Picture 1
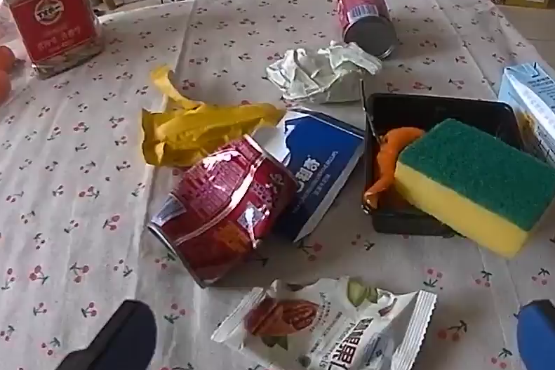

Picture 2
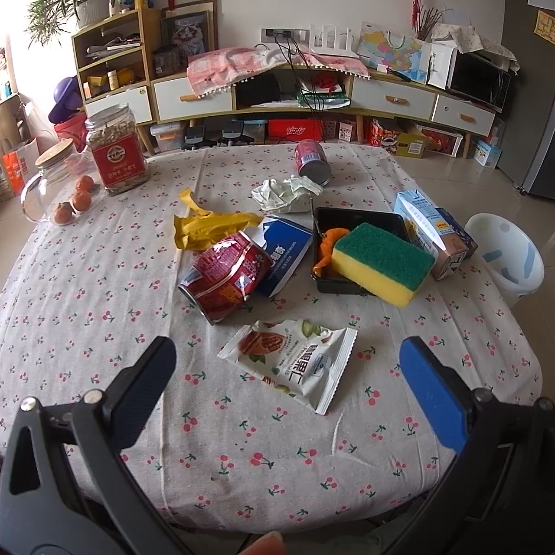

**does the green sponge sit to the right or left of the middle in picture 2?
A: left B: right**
B

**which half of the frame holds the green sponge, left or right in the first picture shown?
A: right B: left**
A

